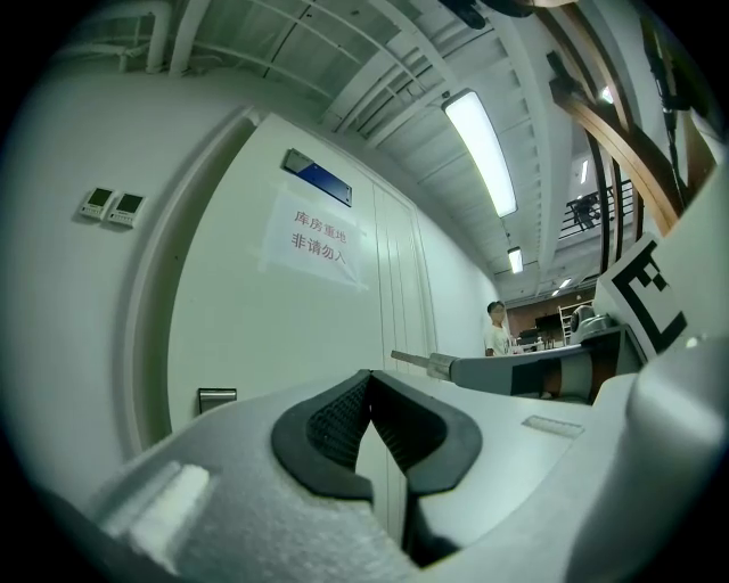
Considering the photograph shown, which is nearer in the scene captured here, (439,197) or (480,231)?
(439,197)

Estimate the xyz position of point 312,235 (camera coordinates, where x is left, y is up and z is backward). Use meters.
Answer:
(0.147, 0.145, -0.452)

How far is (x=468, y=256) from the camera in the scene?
189.4 centimetres

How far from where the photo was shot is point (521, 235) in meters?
1.98

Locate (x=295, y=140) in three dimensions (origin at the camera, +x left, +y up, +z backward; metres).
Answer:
(0.249, 0.521, -0.472)

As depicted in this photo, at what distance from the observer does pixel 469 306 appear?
1.43m

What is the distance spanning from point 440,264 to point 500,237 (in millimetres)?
1873

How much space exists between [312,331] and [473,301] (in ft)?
5.49

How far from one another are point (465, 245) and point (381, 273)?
180.5 cm

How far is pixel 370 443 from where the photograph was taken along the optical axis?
0.41 metres

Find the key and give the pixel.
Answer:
(410, 359)

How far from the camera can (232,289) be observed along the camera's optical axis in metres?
0.28

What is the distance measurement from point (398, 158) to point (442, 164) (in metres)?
0.38

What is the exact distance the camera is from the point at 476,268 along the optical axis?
6.865 feet

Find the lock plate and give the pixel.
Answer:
(215, 399)

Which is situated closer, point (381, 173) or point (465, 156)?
point (381, 173)

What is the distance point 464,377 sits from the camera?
0.12m

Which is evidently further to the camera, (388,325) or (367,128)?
(367,128)

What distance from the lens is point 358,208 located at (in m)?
0.63
